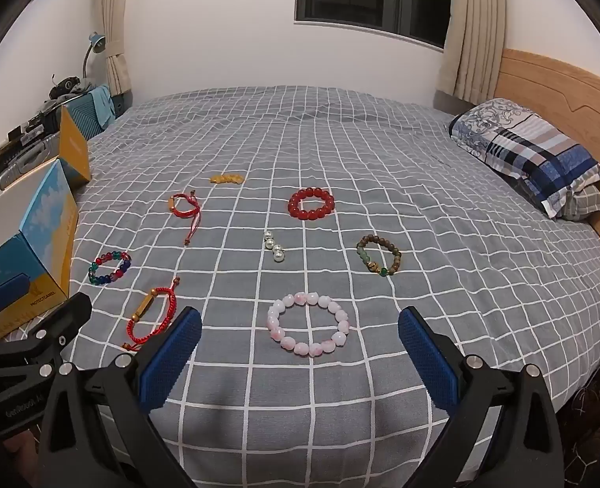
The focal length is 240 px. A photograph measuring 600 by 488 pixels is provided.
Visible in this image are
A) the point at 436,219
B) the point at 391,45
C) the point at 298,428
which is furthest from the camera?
the point at 391,45

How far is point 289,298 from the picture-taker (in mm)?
228

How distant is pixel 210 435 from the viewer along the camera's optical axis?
0.417 ft

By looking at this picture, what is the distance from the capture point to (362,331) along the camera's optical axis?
0.691 ft

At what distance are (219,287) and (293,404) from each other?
139 mm

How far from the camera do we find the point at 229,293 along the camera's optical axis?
235mm

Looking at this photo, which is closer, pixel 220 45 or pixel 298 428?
pixel 298 428

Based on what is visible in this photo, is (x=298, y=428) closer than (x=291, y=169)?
Yes

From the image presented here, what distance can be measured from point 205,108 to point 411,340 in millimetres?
1092

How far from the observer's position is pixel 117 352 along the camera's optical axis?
0.162 m

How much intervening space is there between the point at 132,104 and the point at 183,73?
0.402 m

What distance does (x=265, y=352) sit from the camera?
0.613ft

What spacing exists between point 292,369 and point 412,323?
0.389 feet

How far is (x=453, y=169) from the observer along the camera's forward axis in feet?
1.840

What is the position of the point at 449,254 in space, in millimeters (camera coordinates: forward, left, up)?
(292, -208, -15)

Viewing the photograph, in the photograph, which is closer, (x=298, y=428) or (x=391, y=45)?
(x=298, y=428)

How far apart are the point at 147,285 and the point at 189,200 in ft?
0.538

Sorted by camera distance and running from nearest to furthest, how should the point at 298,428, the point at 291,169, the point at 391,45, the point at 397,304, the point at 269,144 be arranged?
the point at 298,428 → the point at 397,304 → the point at 291,169 → the point at 269,144 → the point at 391,45

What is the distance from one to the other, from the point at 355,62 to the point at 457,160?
0.739 m

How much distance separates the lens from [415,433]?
0.129m

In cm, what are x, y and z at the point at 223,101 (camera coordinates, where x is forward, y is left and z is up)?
(92.0, 34.6, 64.3)

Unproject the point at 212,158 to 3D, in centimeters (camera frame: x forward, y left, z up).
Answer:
(50.4, 20.1, 19.5)

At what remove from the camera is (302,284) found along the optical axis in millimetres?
251
